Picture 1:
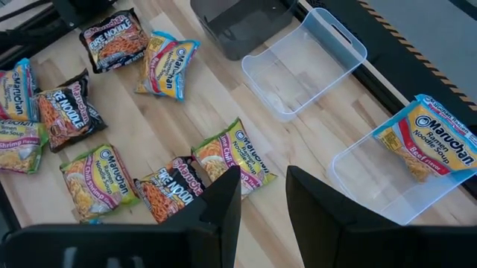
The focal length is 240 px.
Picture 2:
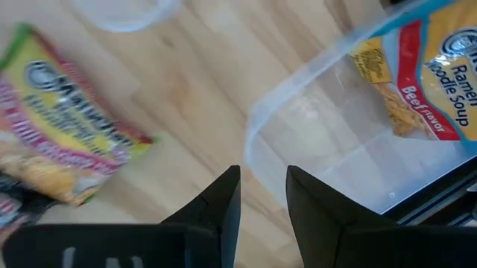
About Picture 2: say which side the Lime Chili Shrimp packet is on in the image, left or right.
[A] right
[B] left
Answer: [B] left
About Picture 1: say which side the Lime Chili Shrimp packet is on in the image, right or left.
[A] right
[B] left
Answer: [A] right
